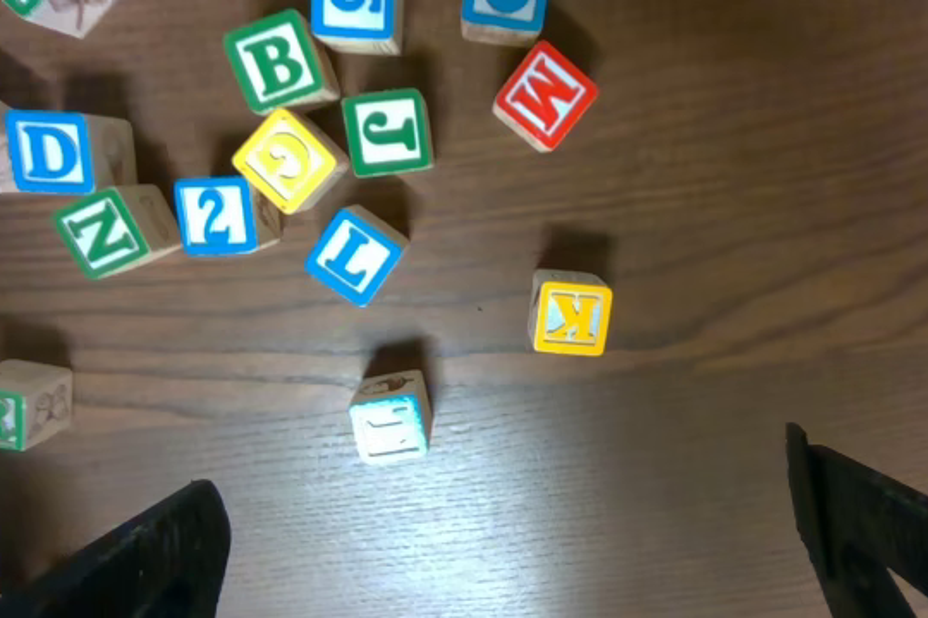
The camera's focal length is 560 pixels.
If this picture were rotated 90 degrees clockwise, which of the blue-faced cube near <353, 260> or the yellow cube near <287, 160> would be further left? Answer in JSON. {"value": "the blue-faced cube"}
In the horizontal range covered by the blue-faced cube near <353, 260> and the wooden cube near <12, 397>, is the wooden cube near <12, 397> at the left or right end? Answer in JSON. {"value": "left"}
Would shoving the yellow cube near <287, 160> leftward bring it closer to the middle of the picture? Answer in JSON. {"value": "no"}
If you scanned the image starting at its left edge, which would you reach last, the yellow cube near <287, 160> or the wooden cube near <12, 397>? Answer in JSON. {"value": "the yellow cube"}
